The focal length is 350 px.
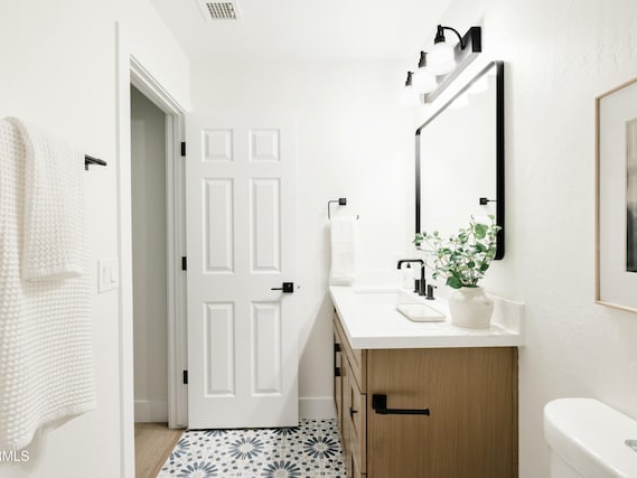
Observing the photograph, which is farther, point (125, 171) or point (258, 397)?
point (258, 397)

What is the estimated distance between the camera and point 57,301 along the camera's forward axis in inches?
33.4

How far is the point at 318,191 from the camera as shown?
7.89 ft

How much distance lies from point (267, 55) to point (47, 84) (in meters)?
1.57

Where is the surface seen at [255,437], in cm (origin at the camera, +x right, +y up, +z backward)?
(-39, -122, -218)

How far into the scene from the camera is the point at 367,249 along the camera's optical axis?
2429 mm

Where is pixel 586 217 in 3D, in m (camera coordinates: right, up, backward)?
(0.71, 0.06, -0.97)

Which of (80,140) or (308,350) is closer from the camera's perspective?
(80,140)

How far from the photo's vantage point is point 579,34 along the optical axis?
3.23ft

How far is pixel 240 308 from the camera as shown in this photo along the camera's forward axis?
2.27 meters

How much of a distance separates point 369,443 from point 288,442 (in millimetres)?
1080

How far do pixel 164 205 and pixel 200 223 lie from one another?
338 mm

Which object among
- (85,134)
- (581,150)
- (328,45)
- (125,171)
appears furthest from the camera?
(328,45)

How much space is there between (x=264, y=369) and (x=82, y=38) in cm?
194

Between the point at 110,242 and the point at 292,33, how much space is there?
1.54 m

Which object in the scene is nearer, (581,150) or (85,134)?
(581,150)

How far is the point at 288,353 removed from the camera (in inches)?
90.4

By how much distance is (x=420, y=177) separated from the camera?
87.4 inches

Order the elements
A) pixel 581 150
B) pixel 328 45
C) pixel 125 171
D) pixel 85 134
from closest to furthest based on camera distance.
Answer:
pixel 581 150 < pixel 85 134 < pixel 125 171 < pixel 328 45

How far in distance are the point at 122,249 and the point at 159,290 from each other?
42.2 inches

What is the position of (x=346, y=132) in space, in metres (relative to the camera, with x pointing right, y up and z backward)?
(0.19, 0.72, -2.41)

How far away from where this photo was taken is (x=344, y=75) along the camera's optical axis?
94.5 inches

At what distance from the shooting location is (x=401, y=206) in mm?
2441
